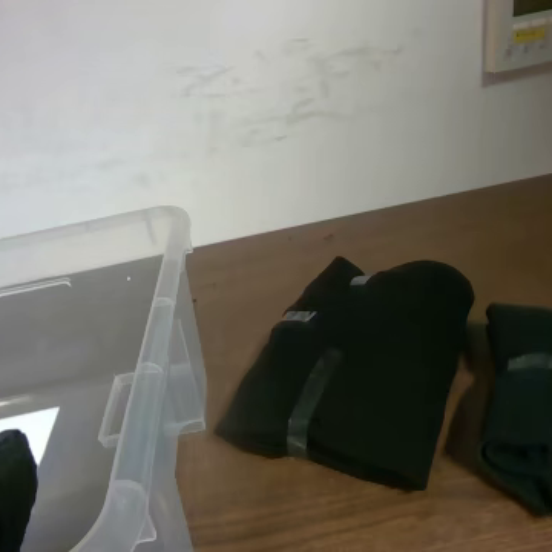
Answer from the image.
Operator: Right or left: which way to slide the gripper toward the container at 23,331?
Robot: Left, I think.
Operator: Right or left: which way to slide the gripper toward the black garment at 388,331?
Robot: Right, I think.
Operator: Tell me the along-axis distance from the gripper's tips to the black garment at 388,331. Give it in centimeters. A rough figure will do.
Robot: About 22 centimeters.
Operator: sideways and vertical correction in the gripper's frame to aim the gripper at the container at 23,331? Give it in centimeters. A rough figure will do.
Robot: The sideways and vertical offset from the gripper's axis to the container at 23,331 is 19 centimeters to the left and 13 centimeters down.
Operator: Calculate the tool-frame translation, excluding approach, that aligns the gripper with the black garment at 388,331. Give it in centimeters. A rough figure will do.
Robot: It's 8 centimeters to the right and 10 centimeters down in the gripper's frame.
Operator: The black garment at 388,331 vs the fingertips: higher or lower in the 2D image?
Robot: In the 2D image, the black garment at 388,331 appears higher than the fingertips.
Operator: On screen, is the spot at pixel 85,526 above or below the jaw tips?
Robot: The spot at pixel 85,526 appears below the jaw tips in the image.
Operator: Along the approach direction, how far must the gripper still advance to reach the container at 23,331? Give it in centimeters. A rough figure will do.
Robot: It's 26 centimeters.
